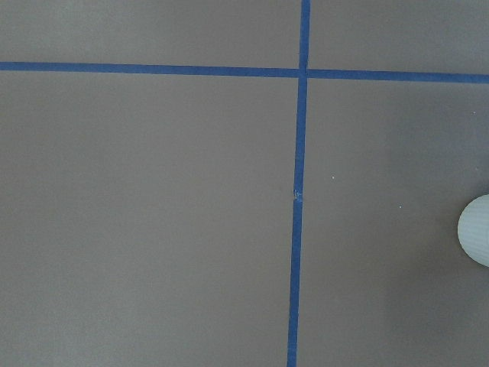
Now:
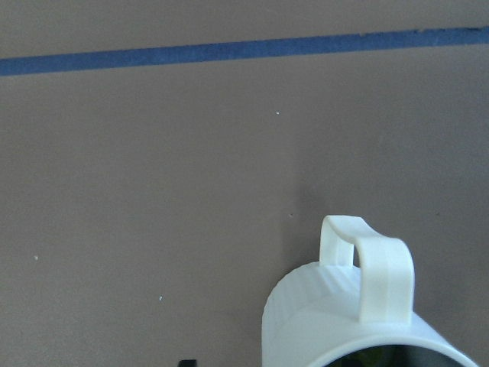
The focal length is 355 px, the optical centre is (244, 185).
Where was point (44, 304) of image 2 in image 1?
[333, 204]
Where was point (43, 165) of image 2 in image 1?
[343, 128]
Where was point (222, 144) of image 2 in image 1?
[443, 126]
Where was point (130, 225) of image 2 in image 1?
[387, 165]
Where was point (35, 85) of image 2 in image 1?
[344, 85]
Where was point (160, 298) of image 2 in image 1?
[400, 207]
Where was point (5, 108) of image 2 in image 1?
[327, 96]
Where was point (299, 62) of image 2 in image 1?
[487, 87]
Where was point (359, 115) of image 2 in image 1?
out of view
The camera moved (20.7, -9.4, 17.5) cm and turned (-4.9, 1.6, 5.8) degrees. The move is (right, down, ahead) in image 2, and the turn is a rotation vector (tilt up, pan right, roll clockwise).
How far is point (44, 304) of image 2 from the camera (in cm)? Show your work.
Same point in image 1: (333, 204)
Lens distortion: small
Corrected for the turn = (333, 204) rotated by (4.9, -1.6, -5.8) degrees = (322, 165)
Parallax in x = 322 - 44 = 278 px
Pixels from centre = 322 - 244 = 78 px
Depth = (focal length × move right - pixels from centre × move ahead) / parallax = (355 × 20.7 - 78 × 17.5) / 278 = (7348.5 - 1365) / 278 = 5983.5 / 278 = 21.5 cm
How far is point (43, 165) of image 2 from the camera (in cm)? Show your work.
Same point in image 1: (343, 128)
Lens distortion: small
Corrected for the turn = (343, 128) rotated by (4.9, -1.6, -5.8) degrees = (326, 88)
Parallax in x = 326 - 43 = 283 px
Pixels from centre = 326 - 244 = 82 px
Depth = (focal length × move right - pixels from centre × move ahead) / parallax = (355 × 20.7 - 82 × 17.5) / 283 = (7348.5 - 1435) / 283 = 5913.5 / 283 = 20.9 cm
